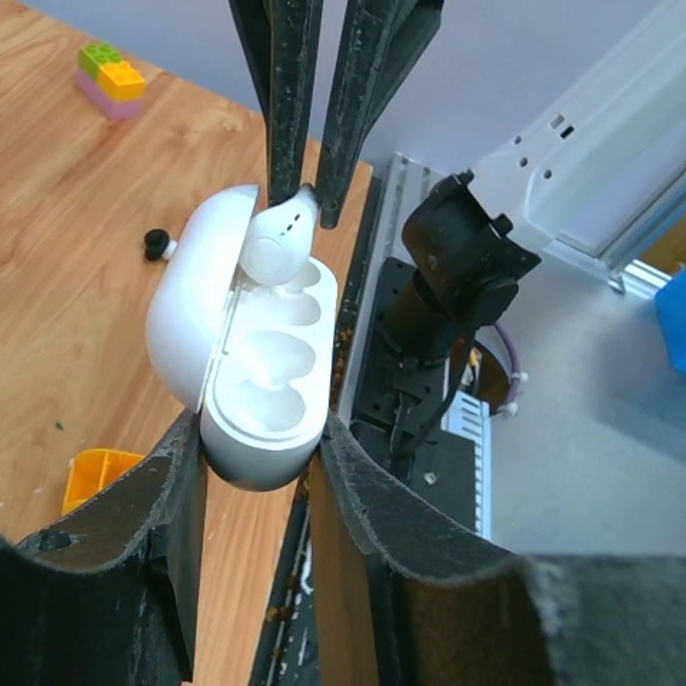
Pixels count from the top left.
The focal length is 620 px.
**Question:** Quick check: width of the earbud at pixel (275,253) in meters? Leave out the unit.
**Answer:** 0.014

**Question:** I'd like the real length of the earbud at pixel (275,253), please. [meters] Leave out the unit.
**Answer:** 0.019

